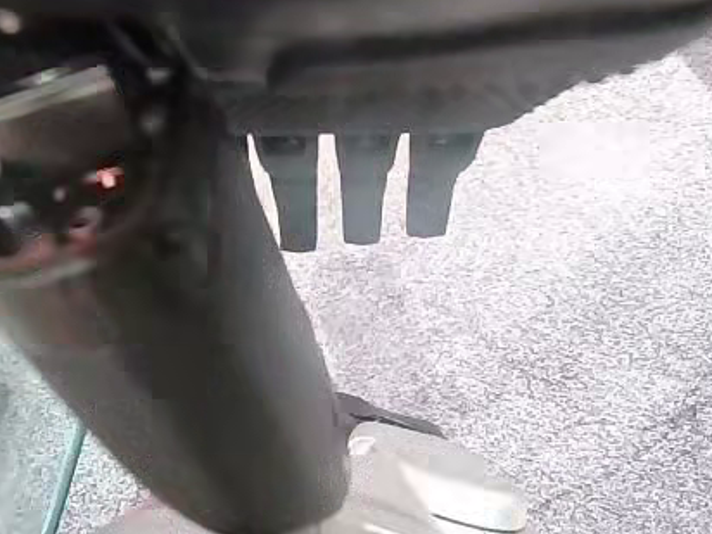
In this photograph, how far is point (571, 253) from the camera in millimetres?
631

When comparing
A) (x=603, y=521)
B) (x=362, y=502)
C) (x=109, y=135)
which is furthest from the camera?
(x=603, y=521)

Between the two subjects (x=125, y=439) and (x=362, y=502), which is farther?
(x=362, y=502)

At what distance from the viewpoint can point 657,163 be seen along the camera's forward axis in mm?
646

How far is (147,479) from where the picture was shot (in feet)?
0.265

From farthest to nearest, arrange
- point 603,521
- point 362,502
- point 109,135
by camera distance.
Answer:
point 603,521, point 362,502, point 109,135

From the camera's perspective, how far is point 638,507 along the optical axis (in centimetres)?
59.0

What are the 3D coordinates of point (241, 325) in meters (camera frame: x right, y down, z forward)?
(-0.016, 0.008, 0.070)

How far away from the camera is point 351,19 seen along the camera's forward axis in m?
0.054

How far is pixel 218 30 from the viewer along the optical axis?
2.09 inches

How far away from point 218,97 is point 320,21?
16mm

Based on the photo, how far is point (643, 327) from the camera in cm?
62.1

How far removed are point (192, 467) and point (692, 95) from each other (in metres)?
0.754

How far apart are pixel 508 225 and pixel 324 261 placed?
0.734 ft

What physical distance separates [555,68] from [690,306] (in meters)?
0.667

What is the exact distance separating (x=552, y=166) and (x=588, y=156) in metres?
0.044

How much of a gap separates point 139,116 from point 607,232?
2.167ft

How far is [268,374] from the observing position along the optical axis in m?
0.078

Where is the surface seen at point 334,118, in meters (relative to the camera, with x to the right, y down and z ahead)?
(-0.003, -0.020, 0.071)

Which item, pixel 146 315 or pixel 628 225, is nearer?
pixel 146 315

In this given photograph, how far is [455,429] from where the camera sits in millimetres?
602

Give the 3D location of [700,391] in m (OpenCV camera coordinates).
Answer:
(0.383, 0.139, 0.610)
